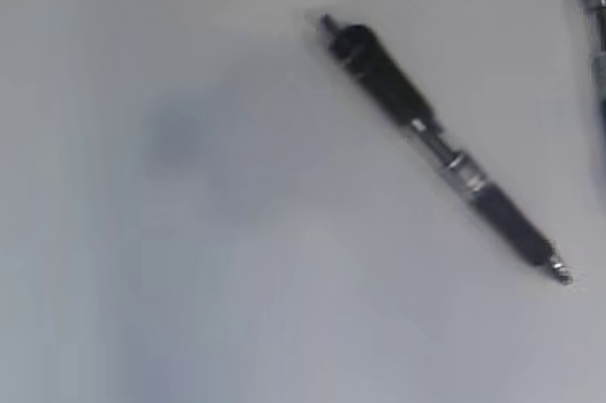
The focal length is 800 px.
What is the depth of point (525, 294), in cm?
32.9
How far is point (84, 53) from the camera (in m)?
0.279
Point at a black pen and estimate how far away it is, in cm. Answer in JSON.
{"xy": [353, 44], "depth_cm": 29.8}
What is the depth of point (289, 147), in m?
0.300
